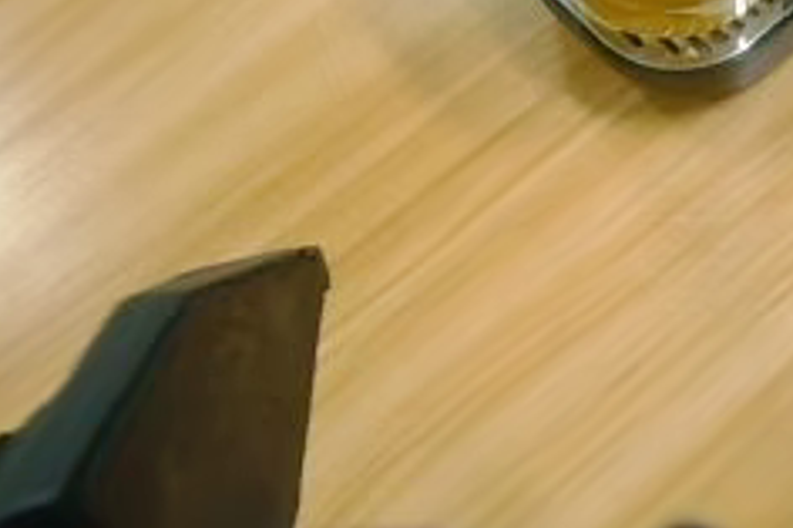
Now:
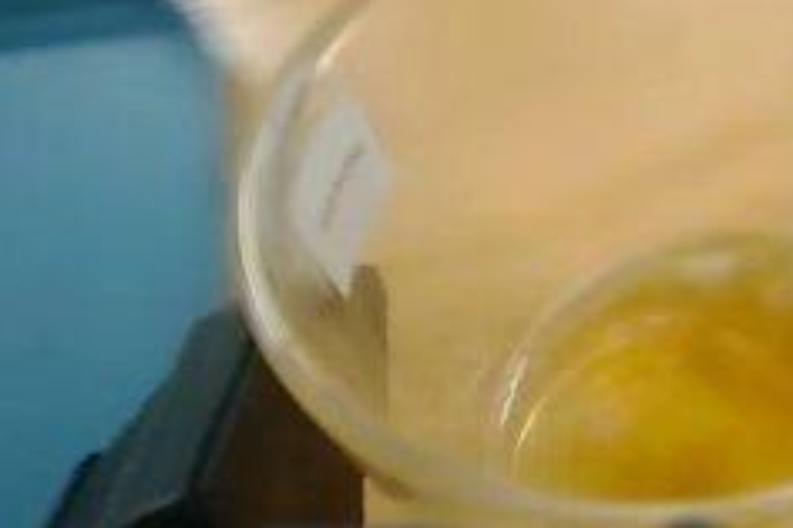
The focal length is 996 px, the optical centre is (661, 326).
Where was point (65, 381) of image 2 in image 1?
out of view
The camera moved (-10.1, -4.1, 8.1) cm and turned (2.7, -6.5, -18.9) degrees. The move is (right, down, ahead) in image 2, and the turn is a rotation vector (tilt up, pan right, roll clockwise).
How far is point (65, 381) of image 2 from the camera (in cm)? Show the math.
Match in image 1: out of view, so can't triangulate
Depth by eye ≈ 21.8 cm
